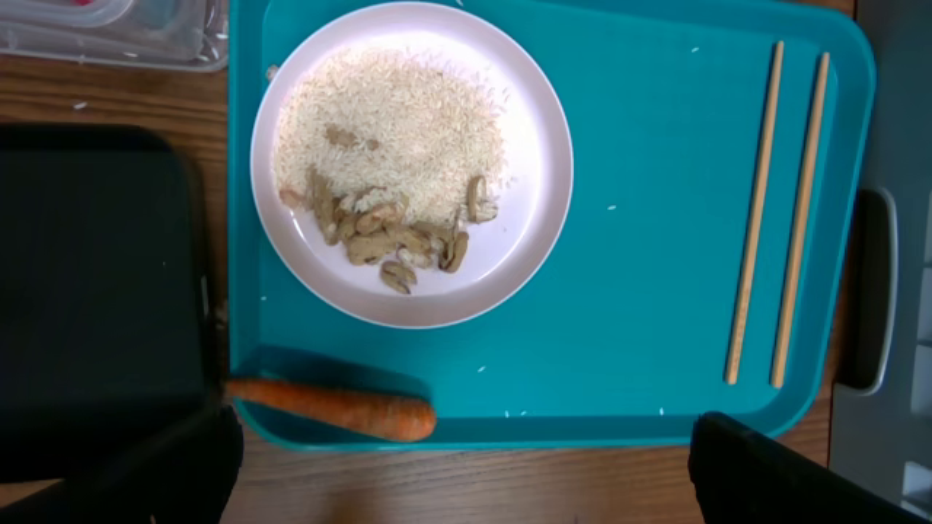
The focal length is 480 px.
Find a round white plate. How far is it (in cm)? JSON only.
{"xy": [423, 28], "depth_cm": 26.8}
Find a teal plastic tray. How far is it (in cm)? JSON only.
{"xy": [587, 366], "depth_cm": 33.1}
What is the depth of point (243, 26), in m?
0.256
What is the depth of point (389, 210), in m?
0.272
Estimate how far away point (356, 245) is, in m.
0.275
